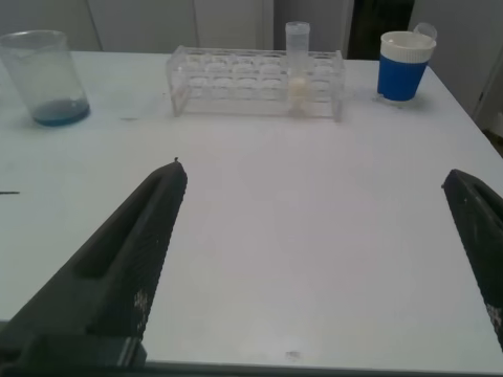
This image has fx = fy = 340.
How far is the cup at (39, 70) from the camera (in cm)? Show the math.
Physical span ≈ 12.0 cm
Opposite edges: (26, 31), (57, 124)
Apparent span = √((57 − 26)² + (124 − 31)²) = 98 px
Depth = focal length × physical span ÷ apparent span = 340 × 12.0 ÷ 98 = 41.6 cm
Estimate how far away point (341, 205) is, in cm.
35.3
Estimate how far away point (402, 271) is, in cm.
29.4
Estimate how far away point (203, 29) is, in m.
1.31
